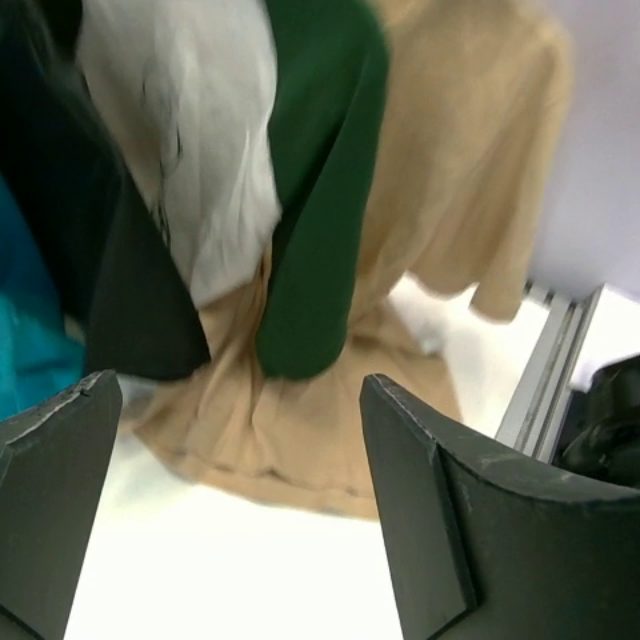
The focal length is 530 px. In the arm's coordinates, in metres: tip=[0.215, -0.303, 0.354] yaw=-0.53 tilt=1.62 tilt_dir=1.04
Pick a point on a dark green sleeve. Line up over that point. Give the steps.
Dark green sleeve: at (330, 40)
Where the gripper would land: (211, 639)
Error right in the image ≈ 0.045 m
Error up in the image ≈ 0.232 m
Image right, in the arm's axes = (cos(yaw), sin(yaw)) = (cos(-0.53), sin(-0.53)) = (0.863, -0.506)
Image up, in the arm's axes = (-sin(yaw), cos(yaw)) = (0.506, 0.863)
Move = error right · image right + error up · image up = 0.045 · (0.863, -0.506) + 0.232 · (0.506, 0.863) = (0.156, 0.177) m
New position = tip + move = (0.215, -0.303) + (0.156, 0.177) = (0.371, -0.126) m
Length of the move = √(0.156² + 0.177²) = 0.236 m
Already lined up (within 0.02 m)? 0.236 ≥ 0.02, so no
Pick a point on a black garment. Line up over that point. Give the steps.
Black garment: at (10, 50)
Where the gripper would land: (211, 639)
Error right in the image ≈ -0.146 m
Error up in the image ≈ 0.249 m
Image right, in the arm's axes = (cos(yaw), sin(yaw)) = (cos(-0.53), sin(-0.53)) = (0.863, -0.506)
Image up, in the arm's axes = (-sin(yaw), cos(yaw)) = (0.506, 0.863)
Move = error right · image right + error up · image up = -0.146 · (0.863, -0.506) + 0.249 · (0.506, 0.863) = (0.000, 0.289) m
New position = tip + move = (0.215, -0.303) + (0.000, 0.289) = (0.215, -0.014) m
Length of the move = √(0.000² + 0.289²) = 0.289 m
Already lined up (within 0.02 m)? 0.289 ≥ 0.02, so no
